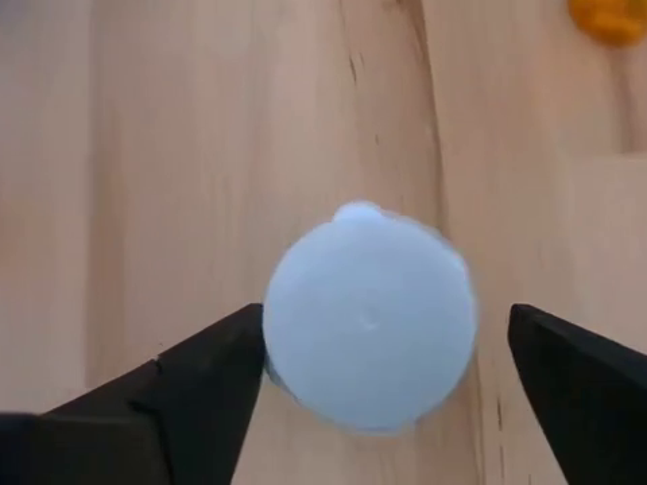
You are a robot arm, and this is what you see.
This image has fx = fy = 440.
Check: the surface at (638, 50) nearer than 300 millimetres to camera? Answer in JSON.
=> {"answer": true}
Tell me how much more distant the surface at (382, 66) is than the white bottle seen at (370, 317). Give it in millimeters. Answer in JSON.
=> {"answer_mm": 100}
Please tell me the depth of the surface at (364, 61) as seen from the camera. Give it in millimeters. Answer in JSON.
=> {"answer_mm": 180}
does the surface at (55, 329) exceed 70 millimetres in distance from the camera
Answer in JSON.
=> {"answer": true}
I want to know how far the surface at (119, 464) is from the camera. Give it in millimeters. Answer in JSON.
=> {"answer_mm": 51}
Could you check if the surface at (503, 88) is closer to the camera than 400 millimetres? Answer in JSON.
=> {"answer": true}
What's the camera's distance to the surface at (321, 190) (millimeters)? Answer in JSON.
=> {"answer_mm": 172}
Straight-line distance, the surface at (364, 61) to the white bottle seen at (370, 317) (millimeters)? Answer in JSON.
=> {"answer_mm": 135}
